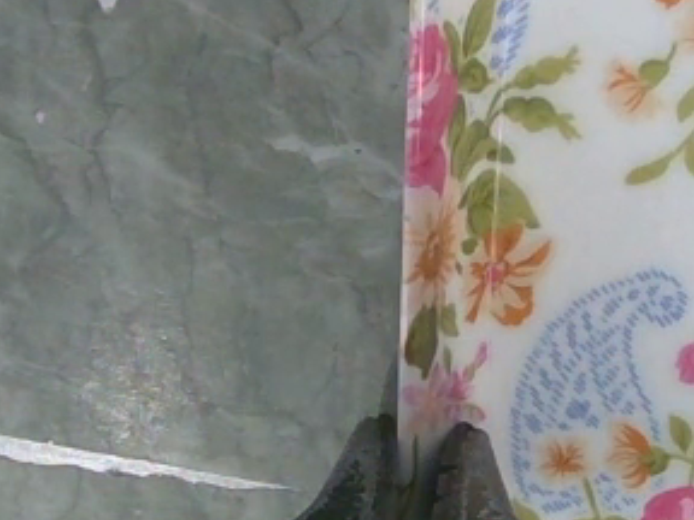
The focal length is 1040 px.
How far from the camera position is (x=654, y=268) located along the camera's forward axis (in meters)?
0.136

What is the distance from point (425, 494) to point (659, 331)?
46 millimetres

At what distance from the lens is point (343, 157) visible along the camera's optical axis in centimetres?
14.1

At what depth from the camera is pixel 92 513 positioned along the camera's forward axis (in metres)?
0.166

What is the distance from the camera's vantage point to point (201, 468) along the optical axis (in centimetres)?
16.0

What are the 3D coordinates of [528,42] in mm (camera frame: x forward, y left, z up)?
(130, -23, 27)

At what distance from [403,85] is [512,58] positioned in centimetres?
1.4

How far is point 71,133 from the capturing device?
0.478 ft

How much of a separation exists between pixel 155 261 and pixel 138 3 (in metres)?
0.035

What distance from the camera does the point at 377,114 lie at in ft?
0.452

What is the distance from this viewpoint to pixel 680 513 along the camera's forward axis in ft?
0.483

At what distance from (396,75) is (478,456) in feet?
0.162

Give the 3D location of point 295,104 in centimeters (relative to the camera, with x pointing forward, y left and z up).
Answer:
(14.0, 0.6, 2.0)

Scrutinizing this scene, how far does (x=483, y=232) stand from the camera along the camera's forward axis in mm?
138

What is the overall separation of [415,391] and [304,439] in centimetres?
2.8

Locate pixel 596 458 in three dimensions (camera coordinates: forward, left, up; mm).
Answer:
(146, -36, -29)

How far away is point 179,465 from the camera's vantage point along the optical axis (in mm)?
161

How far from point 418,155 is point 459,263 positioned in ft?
0.068
